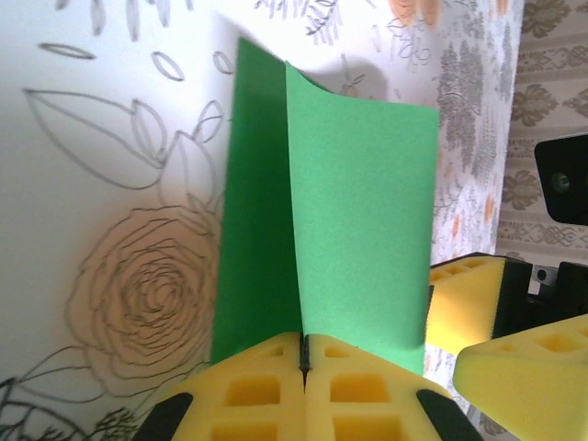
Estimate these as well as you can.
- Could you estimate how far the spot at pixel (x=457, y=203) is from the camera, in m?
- 0.307 m
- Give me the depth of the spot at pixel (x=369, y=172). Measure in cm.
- 11.5 cm
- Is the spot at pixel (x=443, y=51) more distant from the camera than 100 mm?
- yes
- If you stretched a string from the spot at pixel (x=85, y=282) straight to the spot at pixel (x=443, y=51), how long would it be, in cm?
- 24.0 cm
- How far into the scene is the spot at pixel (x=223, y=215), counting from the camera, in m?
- 0.090 m
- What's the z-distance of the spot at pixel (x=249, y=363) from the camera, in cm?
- 7.4 cm
